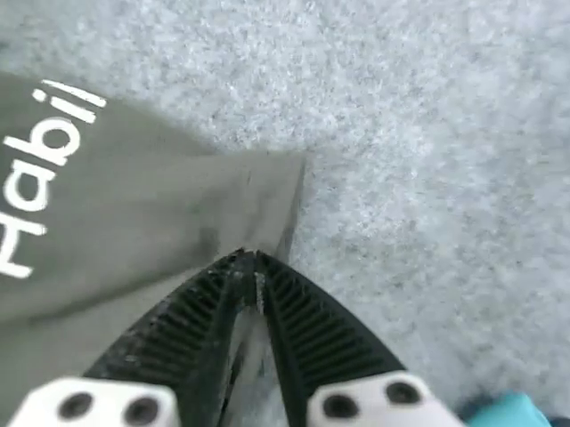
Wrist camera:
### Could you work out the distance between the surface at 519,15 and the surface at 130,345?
about 16.6 cm

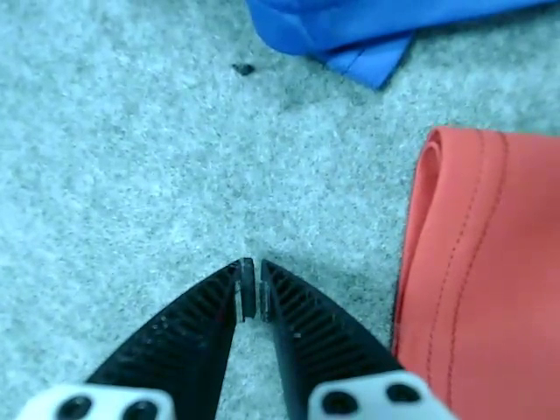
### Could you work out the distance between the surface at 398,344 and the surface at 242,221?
about 5.9 cm

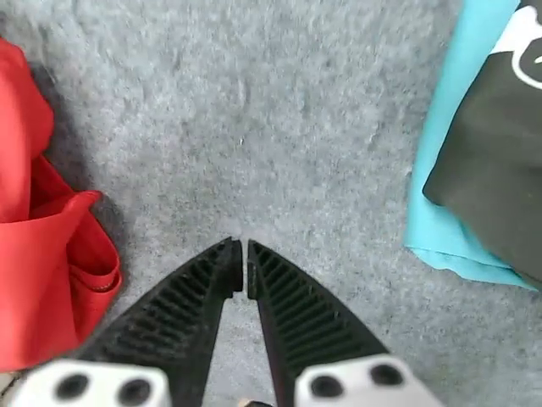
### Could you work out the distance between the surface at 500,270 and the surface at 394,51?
about 13.5 cm

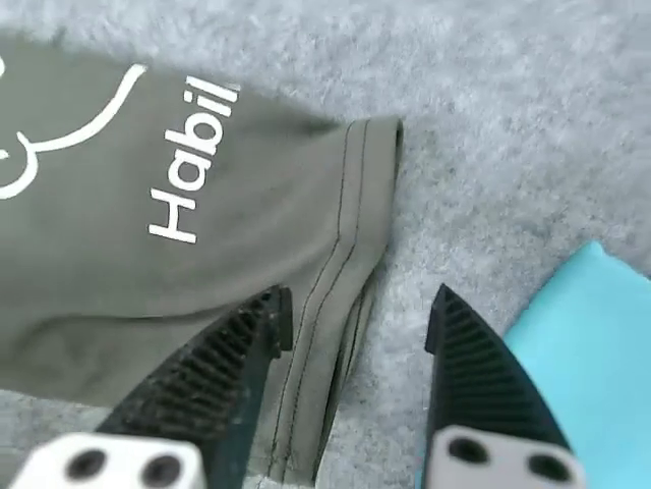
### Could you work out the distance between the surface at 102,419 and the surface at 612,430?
about 23.0 cm

